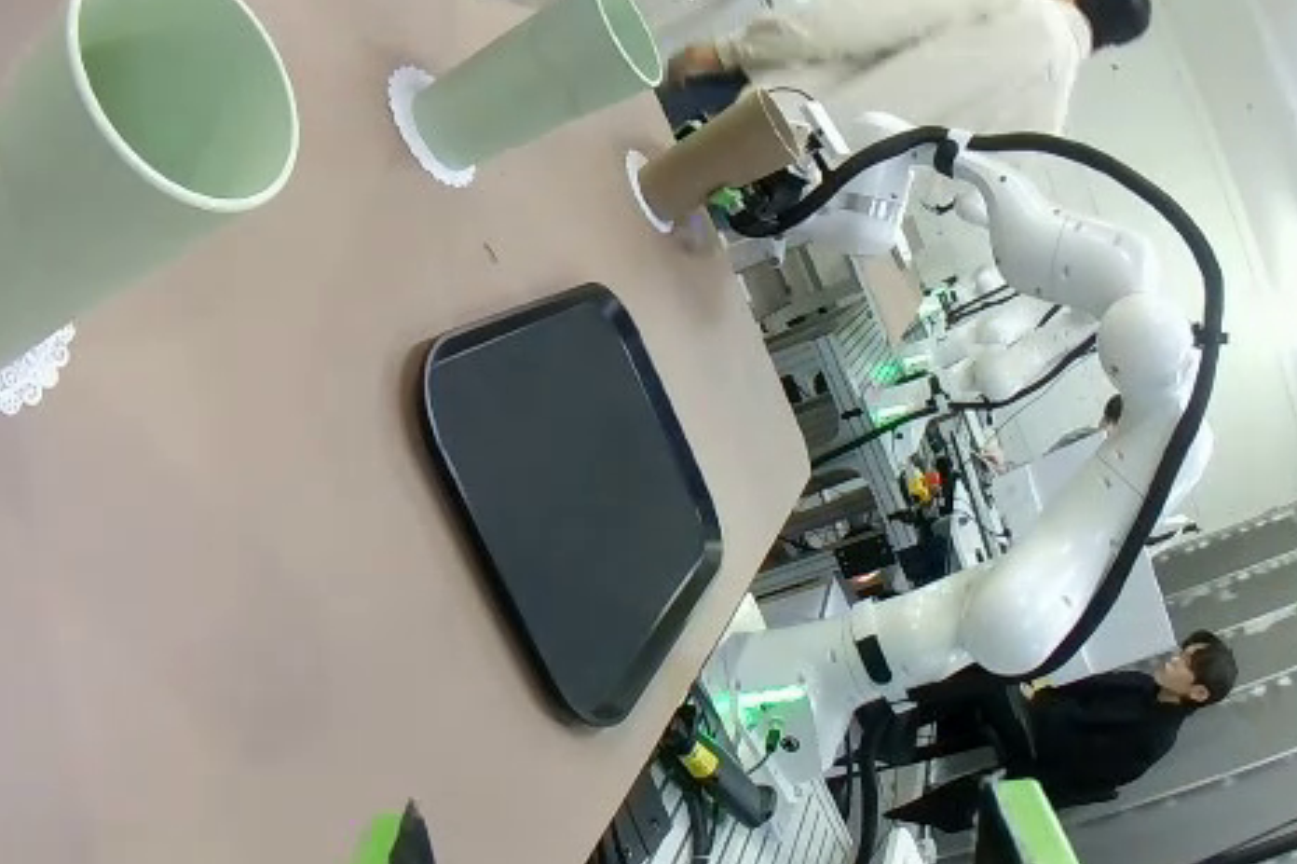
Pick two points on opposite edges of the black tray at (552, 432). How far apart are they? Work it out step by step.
True size ≈ 25.8 cm
Edges: (500, 319), (659, 665)
Size in the image = √((659 − 500)² + (665 − 319)²) = 381 px
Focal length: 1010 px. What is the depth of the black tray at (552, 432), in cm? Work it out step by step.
Distance from the camera = focal length × true size ÷ size in the image = 1010 × 25.8 ÷ 381 = 68.4 cm
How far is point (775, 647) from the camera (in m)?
1.14
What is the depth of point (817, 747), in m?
1.15
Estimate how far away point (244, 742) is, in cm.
36.7
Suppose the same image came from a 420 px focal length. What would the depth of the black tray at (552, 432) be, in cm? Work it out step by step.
Distance from the camera = focal length × true size ÷ size in the image = 420 × 25.8 ÷ 381 = 28.4 cm
